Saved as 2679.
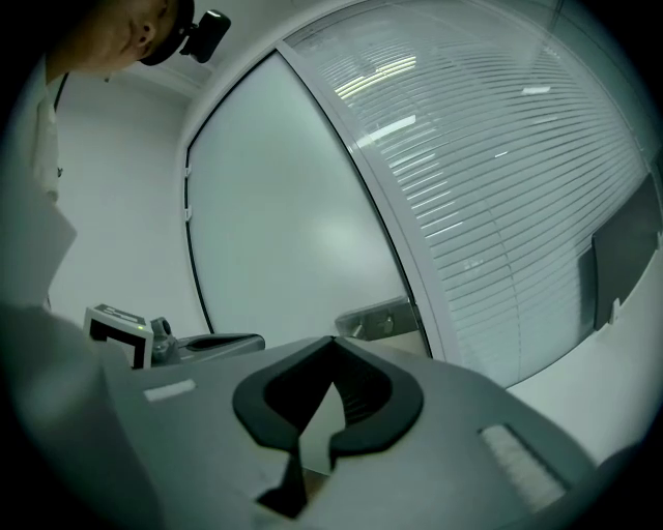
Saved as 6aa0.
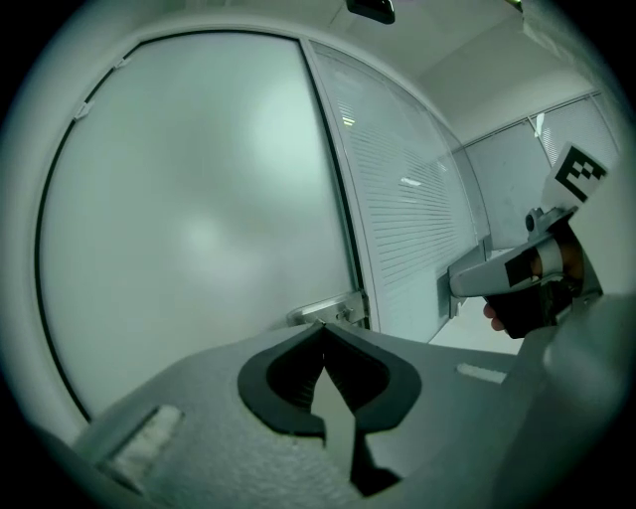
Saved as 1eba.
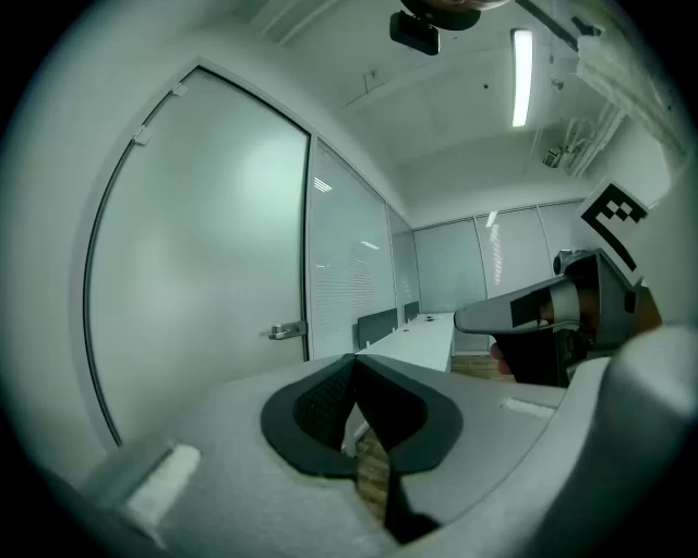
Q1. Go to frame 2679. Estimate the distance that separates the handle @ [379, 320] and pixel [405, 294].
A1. 0.08 metres

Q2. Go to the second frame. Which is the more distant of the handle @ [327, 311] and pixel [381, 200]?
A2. pixel [381, 200]

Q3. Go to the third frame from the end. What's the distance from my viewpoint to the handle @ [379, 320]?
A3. 0.31 metres

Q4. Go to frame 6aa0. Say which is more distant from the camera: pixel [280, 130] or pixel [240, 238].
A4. pixel [280, 130]

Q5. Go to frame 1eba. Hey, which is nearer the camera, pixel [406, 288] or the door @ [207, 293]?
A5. the door @ [207, 293]

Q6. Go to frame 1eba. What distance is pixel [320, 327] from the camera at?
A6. 0.92 metres

